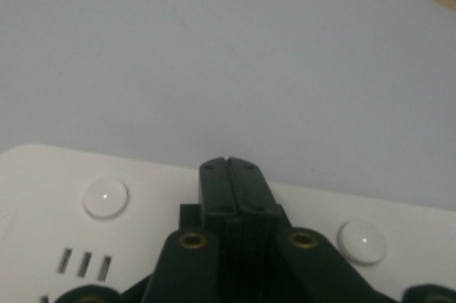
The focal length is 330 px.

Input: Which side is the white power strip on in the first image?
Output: left
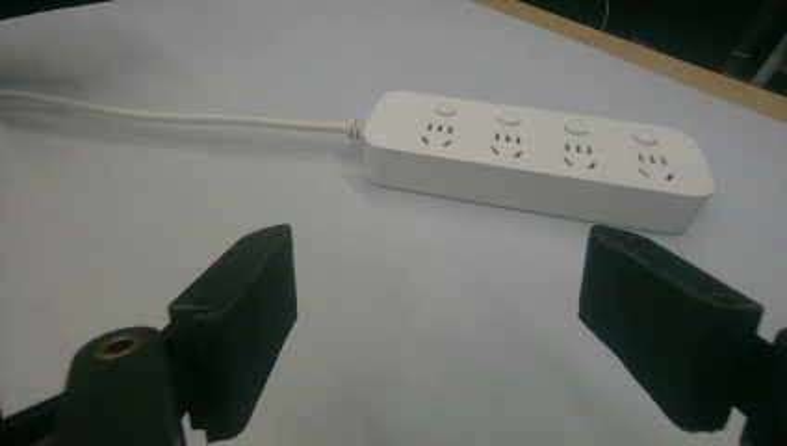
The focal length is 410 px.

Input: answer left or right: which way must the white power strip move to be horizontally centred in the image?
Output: left
